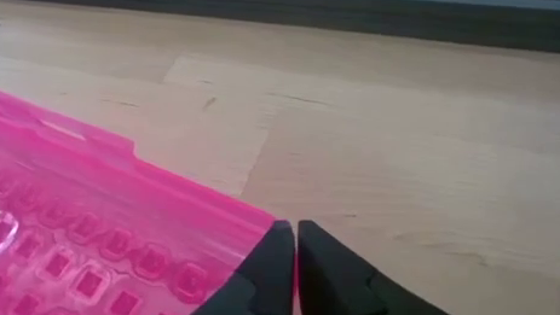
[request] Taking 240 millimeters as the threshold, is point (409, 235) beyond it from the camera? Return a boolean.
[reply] False
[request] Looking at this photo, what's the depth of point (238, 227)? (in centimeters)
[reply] Around 14.4 centimeters.
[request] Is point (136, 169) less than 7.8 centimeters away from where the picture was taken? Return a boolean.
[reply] False
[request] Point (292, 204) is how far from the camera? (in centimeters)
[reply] Around 14.5 centimeters.
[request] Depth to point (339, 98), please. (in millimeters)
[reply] Around 170 millimeters.
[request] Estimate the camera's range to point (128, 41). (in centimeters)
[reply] Around 21.9 centimeters.
